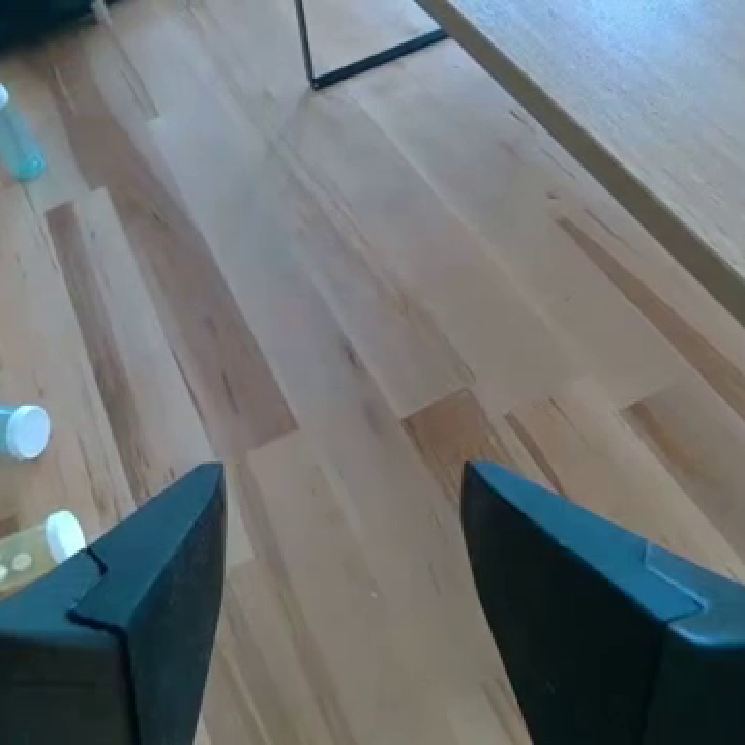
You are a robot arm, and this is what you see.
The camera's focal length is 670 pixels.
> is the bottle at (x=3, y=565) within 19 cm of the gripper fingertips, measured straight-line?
No
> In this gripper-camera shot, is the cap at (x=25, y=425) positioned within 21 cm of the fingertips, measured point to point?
No
